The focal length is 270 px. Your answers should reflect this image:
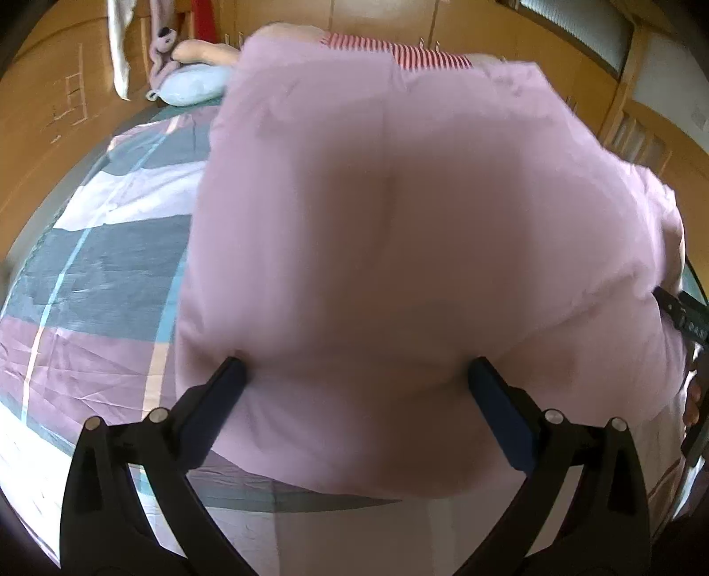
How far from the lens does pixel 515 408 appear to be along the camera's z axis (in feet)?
0.226

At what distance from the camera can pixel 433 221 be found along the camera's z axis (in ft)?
0.369

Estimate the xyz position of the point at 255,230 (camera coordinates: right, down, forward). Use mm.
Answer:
(-42, -22, 110)

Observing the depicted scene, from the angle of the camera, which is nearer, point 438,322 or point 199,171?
point 438,322

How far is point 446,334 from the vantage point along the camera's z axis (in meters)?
0.109

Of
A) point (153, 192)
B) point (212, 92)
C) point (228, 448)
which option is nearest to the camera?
point (228, 448)

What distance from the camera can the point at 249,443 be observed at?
0.105 metres

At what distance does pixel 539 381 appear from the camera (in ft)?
0.351

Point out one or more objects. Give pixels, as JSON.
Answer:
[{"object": "bed", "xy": [89, 275]}]

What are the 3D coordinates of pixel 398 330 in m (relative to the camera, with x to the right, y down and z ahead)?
(0.018, 0.020, 0.109)

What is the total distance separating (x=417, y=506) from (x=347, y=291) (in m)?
0.125

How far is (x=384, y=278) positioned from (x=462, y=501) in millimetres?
134

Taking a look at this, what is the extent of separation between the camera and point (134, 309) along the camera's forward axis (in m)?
0.192

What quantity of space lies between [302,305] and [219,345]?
0.043 m

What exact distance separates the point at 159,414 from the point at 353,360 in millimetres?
77

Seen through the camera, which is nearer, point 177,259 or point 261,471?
point 261,471

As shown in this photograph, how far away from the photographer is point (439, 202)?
0.371 ft

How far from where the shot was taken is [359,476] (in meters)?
0.104
